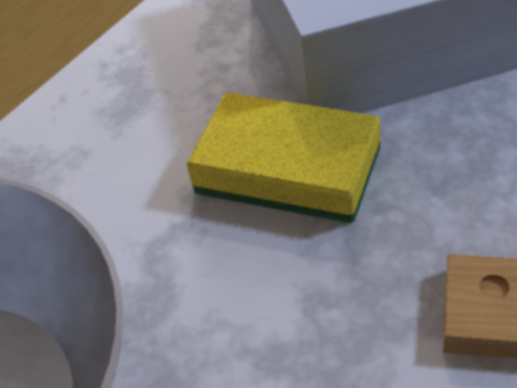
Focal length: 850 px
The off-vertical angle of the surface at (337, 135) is 90 degrees.
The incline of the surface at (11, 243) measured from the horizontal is 58 degrees.
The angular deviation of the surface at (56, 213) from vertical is 18 degrees.
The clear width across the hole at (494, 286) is 1.4 centimetres.
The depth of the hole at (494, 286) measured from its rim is 0.3 centimetres.
